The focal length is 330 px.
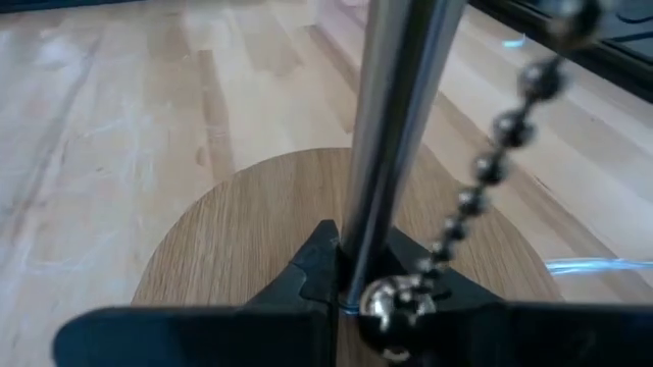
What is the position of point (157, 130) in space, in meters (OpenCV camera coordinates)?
(-0.120, -0.037, 0.228)

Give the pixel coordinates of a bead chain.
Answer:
(490, 174)

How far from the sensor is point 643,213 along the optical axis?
6.82 inches

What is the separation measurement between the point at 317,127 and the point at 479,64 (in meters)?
0.173

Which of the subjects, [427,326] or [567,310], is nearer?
[567,310]

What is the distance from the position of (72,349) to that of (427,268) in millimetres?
59

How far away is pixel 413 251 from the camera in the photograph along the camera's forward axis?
0.077m

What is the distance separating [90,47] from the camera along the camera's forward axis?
32.7 centimetres

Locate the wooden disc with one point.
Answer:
[245,234]

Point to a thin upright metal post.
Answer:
(401,121)

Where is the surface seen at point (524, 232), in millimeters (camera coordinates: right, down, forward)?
(101, 25, 165)

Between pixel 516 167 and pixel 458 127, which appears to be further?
pixel 458 127

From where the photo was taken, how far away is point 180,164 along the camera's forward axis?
0.203 metres

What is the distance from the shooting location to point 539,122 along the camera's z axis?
9.08 inches

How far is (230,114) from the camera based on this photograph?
241 millimetres

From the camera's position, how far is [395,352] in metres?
0.078

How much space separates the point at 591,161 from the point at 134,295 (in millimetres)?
260

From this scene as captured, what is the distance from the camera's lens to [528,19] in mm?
340

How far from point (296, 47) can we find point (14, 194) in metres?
0.246

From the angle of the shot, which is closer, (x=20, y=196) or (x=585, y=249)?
(x=585, y=249)
